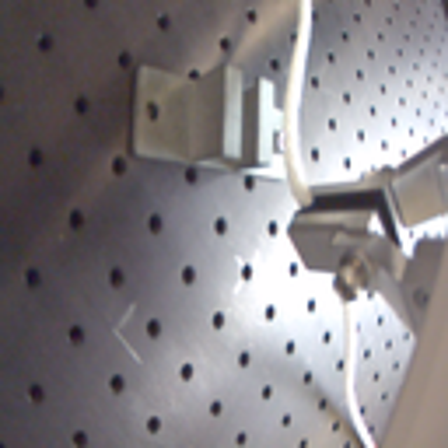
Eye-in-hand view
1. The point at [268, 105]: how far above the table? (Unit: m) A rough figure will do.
0.03
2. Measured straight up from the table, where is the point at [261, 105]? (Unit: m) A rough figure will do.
0.03
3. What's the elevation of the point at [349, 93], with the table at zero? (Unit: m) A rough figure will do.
0.00
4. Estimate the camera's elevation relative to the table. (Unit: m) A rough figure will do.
0.14
